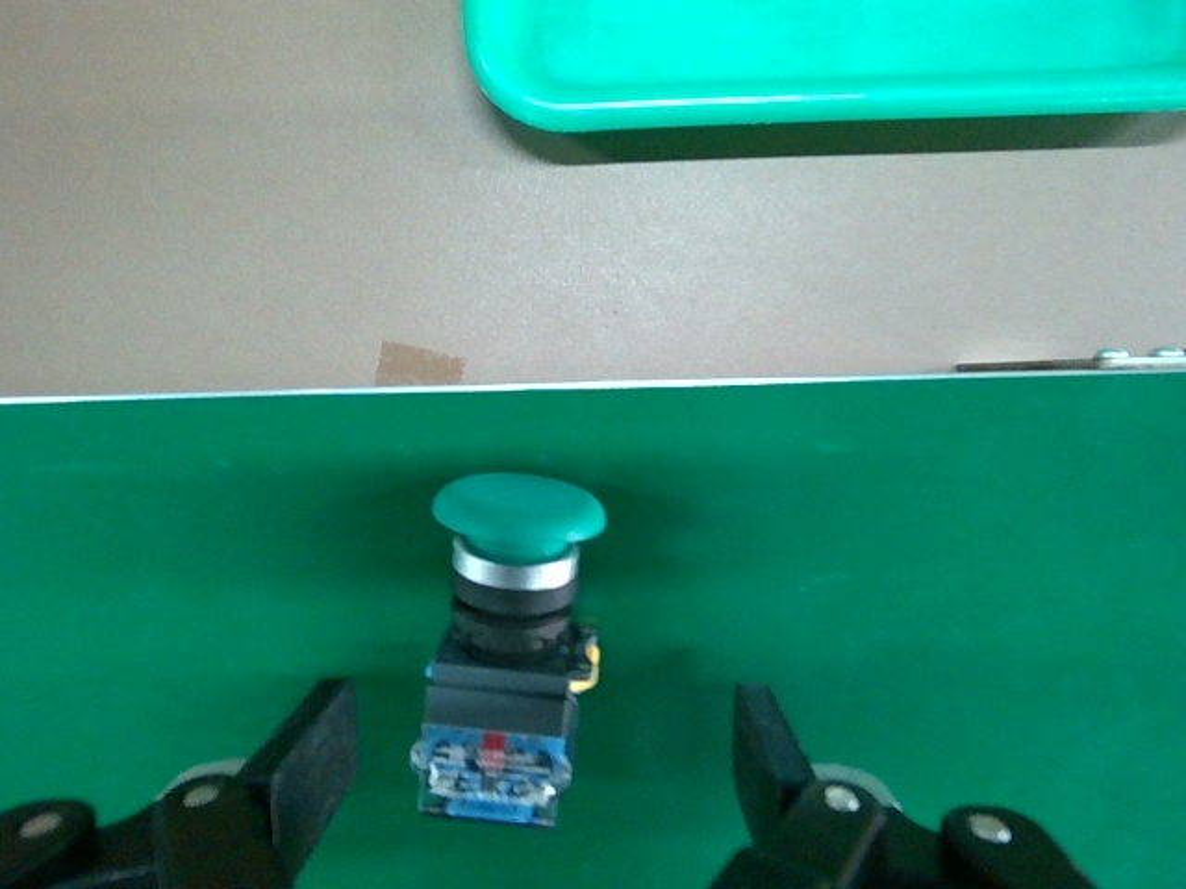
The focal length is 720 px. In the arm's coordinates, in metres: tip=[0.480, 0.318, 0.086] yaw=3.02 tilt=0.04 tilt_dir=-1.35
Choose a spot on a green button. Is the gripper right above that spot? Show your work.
Green button: pixel (510, 669)
Where the gripper would land: (550, 708)
Gap right in the picture ≈ -0.008 m
Gap up in the picture ≈ 0.013 m
Picture right, in the arm's axes = (cos(yaw), sin(yaw)) = (cos(3.02), sin(3.02)) = (-0.993, 0.121)
Picture up, in the arm's axes = (-sin(yaw), cos(yaw)) = (-0.121, -0.993)
Move = gap right · picture right + gap up · picture up = -0.008 · (-0.993, 0.121) + 0.013 · (-0.121, -0.993) = (0.006, -0.014) m
New position = tip + move = (0.480, 0.318) + (0.006, -0.014) = (0.486, 0.304) m
Length of the move = √(0.006² + (-0.014)²) = 0.015 m
Lined up (within 0.02 m)? 0.015 < 0.02, so yes
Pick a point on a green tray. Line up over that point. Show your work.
Green tray: pixel (816, 56)
Where the gripper would land: (550, 708)
Gap right in the picture ≈ 0.084 m
Gap up in the picture ≈ 0.183 m
Picture right, in the arm's axes = (cos(yaw), sin(yaw)) = (cos(3.02), sin(3.02)) = (-0.993, 0.121)
Picture up, in the arm's axes = (-sin(yaw), cos(yaw)) = (-0.121, -0.993)
Move = gap right · picture right + gap up · picture up = 0.084 · (-0.993, 0.121) + 0.183 · (-0.121, -0.993) = (-0.106, -0.172) m
New position = tip + move = (0.480, 0.318) + (-0.106, -0.172) = (0.374, 0.146) m
Length of the move = √((-0.106)² + (-0.172)²) = 0.202 m
Lined up to begin with (within 0.02 m)? 0.202 ≥ 0.02, so no
